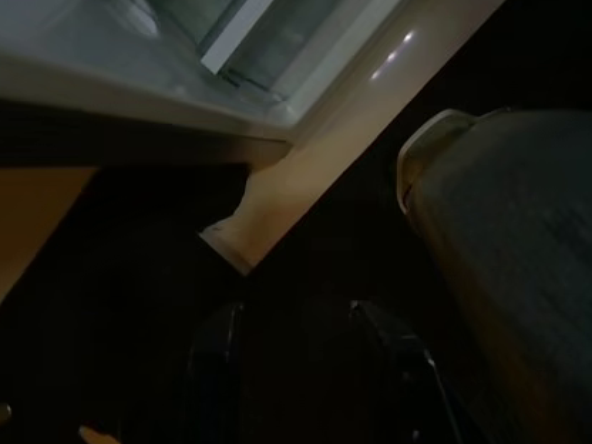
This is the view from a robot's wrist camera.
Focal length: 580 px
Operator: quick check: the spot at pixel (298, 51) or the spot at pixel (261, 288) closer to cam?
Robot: the spot at pixel (298, 51)
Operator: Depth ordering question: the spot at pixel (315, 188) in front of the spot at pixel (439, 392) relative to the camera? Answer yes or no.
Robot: no
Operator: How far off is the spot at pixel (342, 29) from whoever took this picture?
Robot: approx. 57.1 cm
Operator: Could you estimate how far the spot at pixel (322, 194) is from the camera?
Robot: approx. 68.1 cm
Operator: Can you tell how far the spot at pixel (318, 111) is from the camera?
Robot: approx. 64.5 cm
